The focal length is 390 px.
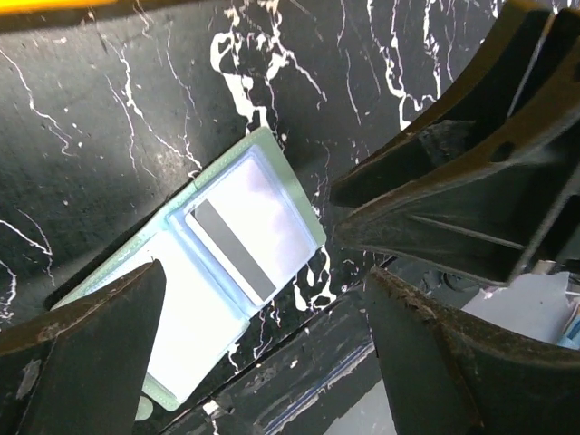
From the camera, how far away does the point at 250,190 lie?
238 mm

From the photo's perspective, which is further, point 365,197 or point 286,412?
point 286,412

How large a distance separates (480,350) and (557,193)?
0.103 m

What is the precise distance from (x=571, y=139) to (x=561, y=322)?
74.3 cm

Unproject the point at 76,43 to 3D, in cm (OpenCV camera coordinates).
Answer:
(-9.8, -8.0, 17.3)

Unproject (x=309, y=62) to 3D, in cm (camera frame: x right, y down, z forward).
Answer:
(1.2, -10.1, 25.7)

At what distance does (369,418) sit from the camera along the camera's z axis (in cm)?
40.1

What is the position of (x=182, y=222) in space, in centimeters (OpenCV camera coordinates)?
(-6.0, 0.3, 21.7)

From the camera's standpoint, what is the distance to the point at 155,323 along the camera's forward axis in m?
0.136

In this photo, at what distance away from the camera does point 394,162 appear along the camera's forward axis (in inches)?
7.92

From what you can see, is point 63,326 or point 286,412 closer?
point 63,326

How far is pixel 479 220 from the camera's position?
170 mm

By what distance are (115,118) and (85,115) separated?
1.4cm

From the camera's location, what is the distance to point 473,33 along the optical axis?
36.1 cm

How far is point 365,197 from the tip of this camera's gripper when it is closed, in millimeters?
88

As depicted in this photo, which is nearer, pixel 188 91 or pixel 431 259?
pixel 431 259

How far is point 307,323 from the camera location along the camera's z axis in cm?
31.7

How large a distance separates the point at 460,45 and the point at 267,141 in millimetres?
224

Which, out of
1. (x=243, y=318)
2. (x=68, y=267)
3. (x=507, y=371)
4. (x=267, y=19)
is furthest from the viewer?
(x=243, y=318)

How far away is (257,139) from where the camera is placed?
0.785 ft

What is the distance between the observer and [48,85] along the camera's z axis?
170 mm

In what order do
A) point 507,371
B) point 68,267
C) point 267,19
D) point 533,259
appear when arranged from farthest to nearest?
point 267,19 → point 68,267 → point 533,259 → point 507,371

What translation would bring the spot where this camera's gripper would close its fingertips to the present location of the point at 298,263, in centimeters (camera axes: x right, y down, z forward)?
(1.7, 1.3, 12.8)

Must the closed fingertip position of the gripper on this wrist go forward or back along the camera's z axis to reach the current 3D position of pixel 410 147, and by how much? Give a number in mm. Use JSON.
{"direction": "forward", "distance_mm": 47}

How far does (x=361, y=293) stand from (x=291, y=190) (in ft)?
0.452

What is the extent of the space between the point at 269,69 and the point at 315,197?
0.094 meters

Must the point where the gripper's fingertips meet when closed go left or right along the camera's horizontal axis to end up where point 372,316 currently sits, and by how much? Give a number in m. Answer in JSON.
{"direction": "right", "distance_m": 0.040}
